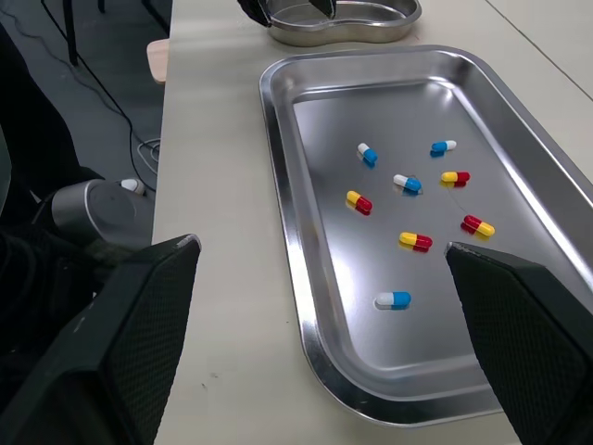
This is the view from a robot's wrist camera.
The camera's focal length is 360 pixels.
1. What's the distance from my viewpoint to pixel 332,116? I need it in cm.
I'd estimate 31.4 centimeters.
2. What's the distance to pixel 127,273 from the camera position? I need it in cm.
7.1 centimeters from the camera.
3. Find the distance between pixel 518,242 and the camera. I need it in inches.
Its depth is about 9.4 inches.
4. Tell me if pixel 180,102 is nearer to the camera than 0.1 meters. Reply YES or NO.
NO
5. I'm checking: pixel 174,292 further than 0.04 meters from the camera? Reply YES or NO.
YES
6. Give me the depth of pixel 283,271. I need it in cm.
22.9 centimeters or so.
